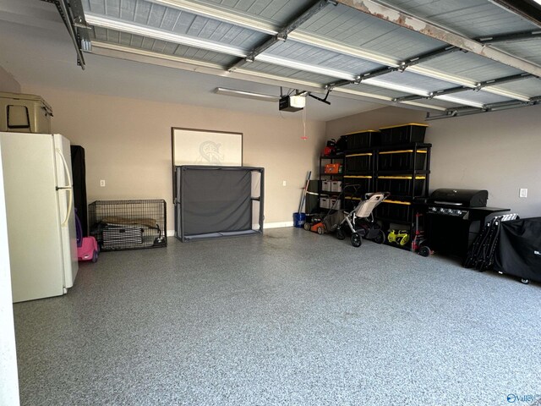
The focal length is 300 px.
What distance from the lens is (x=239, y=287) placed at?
3.42 meters

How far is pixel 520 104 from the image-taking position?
3.97 meters

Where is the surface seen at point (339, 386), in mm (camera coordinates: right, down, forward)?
(426, 1136, 1841)

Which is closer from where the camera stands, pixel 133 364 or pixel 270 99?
pixel 133 364

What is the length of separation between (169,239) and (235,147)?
93.7 inches

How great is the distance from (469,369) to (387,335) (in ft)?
1.88

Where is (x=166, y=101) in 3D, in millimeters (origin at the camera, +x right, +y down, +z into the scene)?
(-1977, -1929, 5641)

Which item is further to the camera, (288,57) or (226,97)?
(226,97)

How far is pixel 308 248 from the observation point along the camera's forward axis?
528 cm

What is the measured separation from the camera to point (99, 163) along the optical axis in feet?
17.5

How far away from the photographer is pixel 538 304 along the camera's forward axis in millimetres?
3074

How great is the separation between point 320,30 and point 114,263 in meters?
3.91

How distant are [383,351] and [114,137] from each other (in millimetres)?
5389

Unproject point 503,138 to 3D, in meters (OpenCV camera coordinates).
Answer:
(3.40, -0.94, 4.35)

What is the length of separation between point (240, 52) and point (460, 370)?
9.65ft

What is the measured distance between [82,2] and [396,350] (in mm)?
3186

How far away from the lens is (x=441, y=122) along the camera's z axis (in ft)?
16.7

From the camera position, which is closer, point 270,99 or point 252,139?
point 270,99

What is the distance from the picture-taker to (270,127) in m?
6.90

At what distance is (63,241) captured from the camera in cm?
309

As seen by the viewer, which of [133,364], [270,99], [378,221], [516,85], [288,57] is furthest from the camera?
[378,221]

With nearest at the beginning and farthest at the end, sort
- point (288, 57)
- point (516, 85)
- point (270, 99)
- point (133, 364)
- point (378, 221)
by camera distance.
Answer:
point (133, 364) < point (288, 57) < point (516, 85) < point (270, 99) < point (378, 221)

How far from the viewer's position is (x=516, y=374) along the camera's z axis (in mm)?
1981
